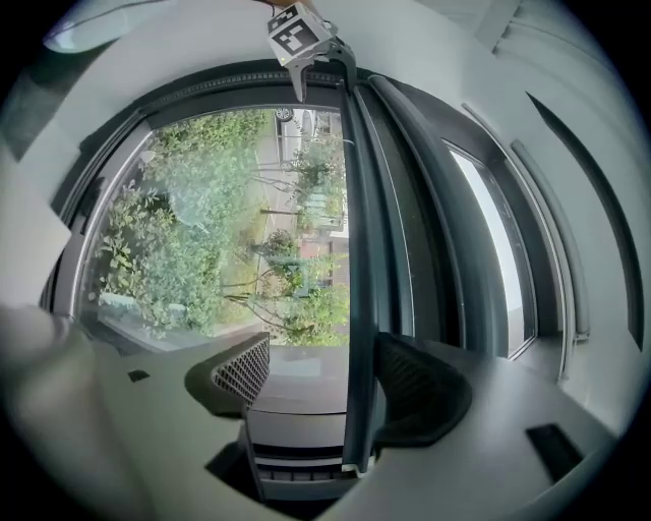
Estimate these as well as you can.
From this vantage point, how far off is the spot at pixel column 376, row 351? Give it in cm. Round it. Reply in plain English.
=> It's about 9 cm away.
